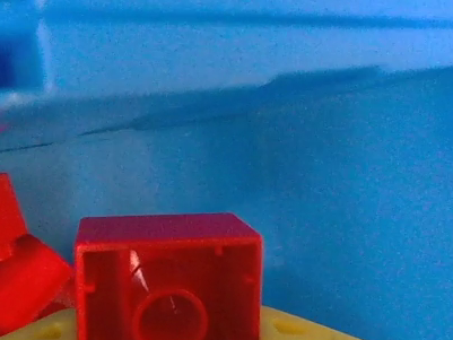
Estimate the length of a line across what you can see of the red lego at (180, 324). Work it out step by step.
Physical size ≈ 3.1 cm
Opposite edges: (78, 324), (258, 324)
Apparent size = 258 − 78 = 180 px
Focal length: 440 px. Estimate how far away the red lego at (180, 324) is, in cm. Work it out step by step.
Depth = focal length × physical size / apparent size = 440 × 3.1 / 180 = 7.6 cm
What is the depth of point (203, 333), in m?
0.07
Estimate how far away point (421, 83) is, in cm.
15.4
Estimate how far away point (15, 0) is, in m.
0.05
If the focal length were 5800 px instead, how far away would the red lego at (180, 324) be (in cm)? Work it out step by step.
Depth = focal length × physical size / apparent size = 5800 × 3.1 / 180 = 99.9 cm
